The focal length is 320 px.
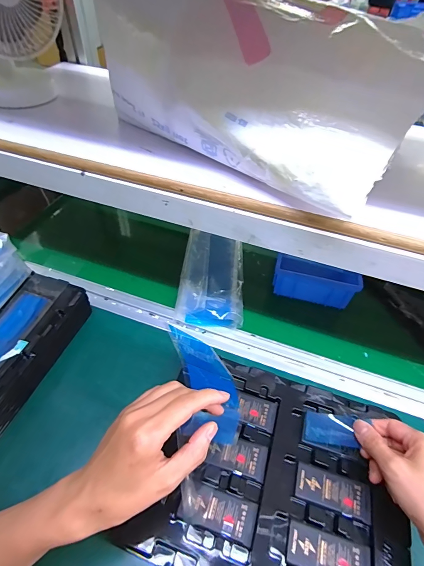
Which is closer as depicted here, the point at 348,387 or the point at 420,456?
the point at 420,456

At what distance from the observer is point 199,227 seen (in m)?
0.380

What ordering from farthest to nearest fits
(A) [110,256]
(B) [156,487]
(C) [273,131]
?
(A) [110,256]
(C) [273,131]
(B) [156,487]

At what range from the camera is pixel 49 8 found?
43.1 cm

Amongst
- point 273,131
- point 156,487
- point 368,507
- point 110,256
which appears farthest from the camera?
point 110,256

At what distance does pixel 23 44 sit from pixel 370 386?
2.139 ft

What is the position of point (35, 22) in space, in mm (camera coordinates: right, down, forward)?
(-231, -341, 423)

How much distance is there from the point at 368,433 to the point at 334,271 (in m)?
0.306

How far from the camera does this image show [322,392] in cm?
41.3

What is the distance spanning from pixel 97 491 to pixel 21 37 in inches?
20.73

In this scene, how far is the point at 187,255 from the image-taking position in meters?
0.579

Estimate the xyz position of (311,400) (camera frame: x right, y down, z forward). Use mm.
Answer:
(124, 148, 405)

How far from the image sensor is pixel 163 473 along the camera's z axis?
257mm

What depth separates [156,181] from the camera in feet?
1.158

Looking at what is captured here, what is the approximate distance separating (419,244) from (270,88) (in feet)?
0.657

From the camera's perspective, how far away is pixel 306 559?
0.304 metres

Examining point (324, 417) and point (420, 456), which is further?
point (324, 417)

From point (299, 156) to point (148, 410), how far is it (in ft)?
0.836

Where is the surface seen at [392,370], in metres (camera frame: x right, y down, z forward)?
(0.272, 0.131, 0.488)

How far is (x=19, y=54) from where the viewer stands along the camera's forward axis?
0.424 m

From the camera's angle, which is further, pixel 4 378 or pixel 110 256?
pixel 110 256

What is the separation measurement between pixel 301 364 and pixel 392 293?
0.695 feet

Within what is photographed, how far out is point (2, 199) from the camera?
629 millimetres
